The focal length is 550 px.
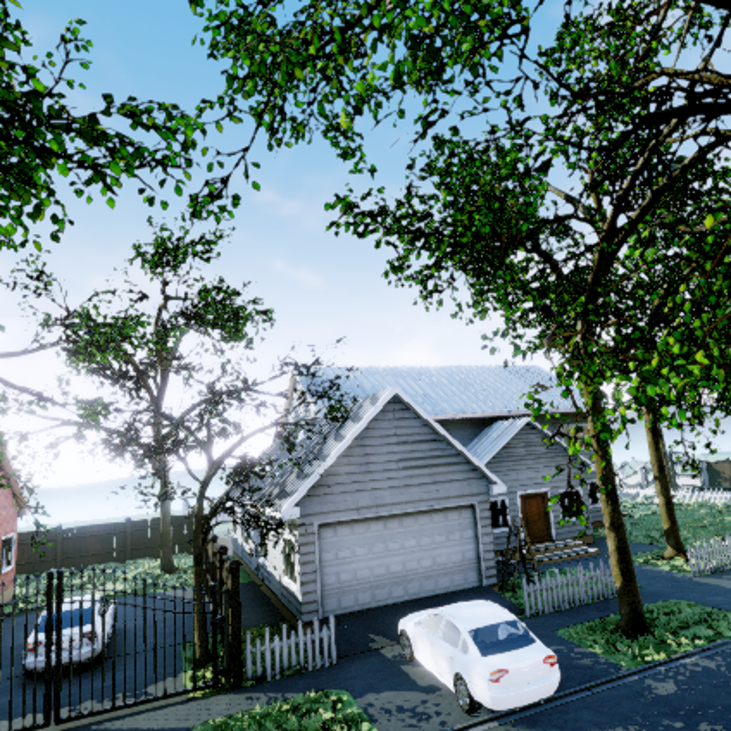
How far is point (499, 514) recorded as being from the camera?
22.7 meters

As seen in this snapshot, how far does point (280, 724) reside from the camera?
10379mm

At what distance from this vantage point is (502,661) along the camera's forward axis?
9.62 m

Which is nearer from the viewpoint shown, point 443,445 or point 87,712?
point 87,712

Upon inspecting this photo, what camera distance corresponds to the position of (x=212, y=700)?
11.8 m

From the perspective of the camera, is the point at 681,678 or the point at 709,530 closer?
the point at 681,678

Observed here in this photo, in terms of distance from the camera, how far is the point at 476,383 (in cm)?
2983

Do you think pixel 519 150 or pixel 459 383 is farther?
pixel 459 383

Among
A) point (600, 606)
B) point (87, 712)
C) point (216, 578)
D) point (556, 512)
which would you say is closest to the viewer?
point (87, 712)

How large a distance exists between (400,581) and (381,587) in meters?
0.59

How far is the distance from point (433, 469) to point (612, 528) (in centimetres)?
551

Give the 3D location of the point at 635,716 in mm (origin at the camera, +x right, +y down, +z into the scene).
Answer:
(4701, 6100, 9007)

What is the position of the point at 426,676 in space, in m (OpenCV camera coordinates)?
(1.38, 6.69, 11.66)

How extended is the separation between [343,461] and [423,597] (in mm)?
4634

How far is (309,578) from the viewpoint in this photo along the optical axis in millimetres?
14985

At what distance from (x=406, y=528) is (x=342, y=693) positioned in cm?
547

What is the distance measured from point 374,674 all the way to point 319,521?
4.35 m

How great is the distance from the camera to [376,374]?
29.5 meters

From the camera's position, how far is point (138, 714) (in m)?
11.6

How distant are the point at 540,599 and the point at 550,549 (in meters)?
7.58

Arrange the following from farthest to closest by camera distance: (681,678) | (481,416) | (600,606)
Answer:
(481,416), (600,606), (681,678)

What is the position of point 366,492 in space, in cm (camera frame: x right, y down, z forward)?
(13, 369, 1593)

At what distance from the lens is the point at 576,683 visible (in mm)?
10581
